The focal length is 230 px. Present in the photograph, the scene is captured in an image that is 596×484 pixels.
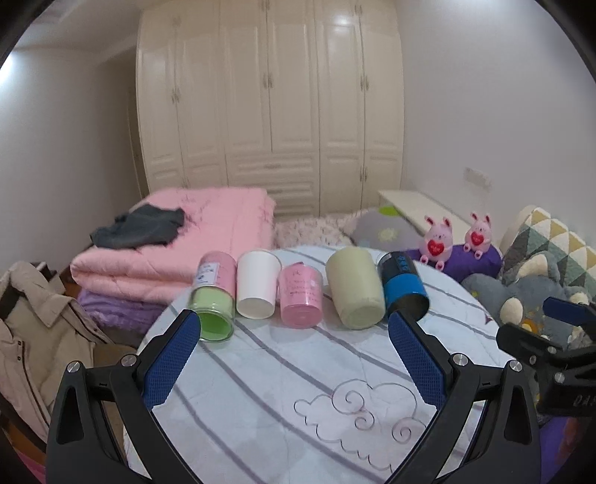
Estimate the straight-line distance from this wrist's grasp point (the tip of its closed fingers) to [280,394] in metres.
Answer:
0.15

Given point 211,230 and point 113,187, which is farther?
point 113,187

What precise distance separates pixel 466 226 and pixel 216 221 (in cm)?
140.1

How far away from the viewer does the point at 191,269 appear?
2.438 ft

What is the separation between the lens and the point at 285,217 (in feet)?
6.79

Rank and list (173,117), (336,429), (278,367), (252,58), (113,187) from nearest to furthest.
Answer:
1. (336,429)
2. (278,367)
3. (252,58)
4. (173,117)
5. (113,187)

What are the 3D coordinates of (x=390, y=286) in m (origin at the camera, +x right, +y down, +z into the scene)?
(0.135, 0.058, 0.295)

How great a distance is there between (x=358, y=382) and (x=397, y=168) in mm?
2094

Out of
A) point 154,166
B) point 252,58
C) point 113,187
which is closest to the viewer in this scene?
point 252,58

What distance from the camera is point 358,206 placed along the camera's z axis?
81.16 inches

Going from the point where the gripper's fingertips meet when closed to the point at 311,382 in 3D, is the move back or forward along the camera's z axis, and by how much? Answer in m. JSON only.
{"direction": "forward", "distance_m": 0.096}

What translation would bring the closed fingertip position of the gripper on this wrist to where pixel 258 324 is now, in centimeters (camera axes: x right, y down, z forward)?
(-4.8, 7.6, 17.5)

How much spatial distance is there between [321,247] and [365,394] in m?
0.32

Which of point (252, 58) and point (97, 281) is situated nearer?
point (97, 281)

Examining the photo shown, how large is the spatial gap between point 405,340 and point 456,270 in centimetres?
73.6

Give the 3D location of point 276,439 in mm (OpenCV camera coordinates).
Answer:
(-16, 192, 165)

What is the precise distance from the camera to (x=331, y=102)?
5.266ft

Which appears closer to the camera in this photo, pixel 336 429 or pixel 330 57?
pixel 336 429

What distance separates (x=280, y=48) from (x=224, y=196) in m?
1.31

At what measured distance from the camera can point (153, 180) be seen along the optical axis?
5.889ft

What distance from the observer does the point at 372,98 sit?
1581mm

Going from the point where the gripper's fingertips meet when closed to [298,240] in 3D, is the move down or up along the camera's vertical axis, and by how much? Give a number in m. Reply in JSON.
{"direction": "up", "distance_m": 0.062}

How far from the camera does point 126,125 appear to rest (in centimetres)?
243.0

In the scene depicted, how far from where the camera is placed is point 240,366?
246mm

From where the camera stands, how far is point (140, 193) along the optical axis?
3040 millimetres

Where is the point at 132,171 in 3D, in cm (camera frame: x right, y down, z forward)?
(-246.6, -112.2, 277.1)

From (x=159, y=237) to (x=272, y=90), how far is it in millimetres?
1446
